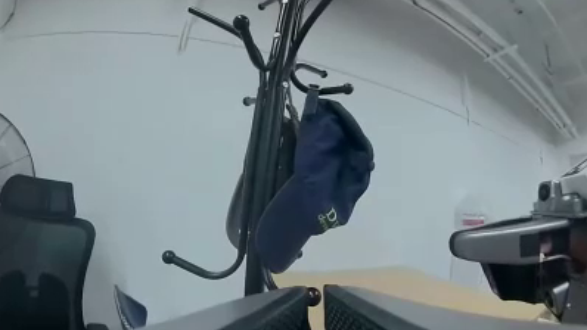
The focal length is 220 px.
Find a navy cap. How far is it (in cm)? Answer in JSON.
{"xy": [314, 202], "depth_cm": 30.1}
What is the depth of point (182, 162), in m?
1.104
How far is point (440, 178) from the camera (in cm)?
165.7
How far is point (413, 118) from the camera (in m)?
1.649
